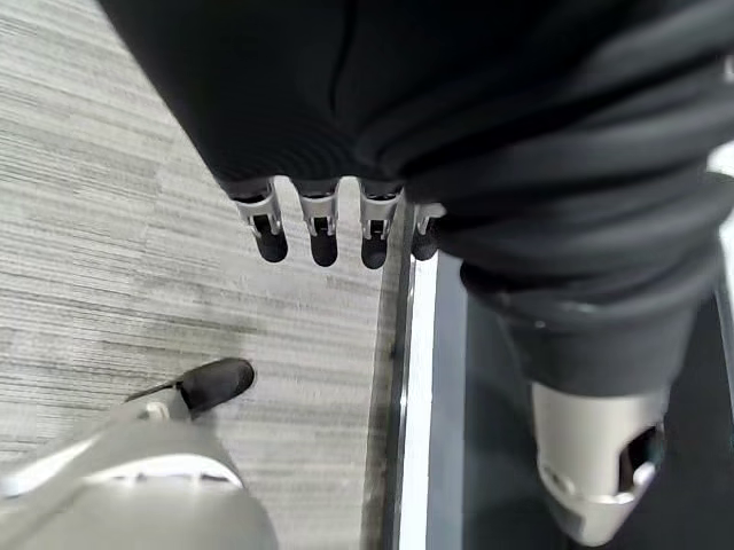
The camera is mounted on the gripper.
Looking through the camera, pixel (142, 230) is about 553 millimeters away.
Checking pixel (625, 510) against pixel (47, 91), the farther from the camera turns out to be pixel (47, 91).
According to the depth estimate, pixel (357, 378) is 672 millimeters from the camera.
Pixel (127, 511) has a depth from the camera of 119 millimeters.
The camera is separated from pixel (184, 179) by 587 millimeters.
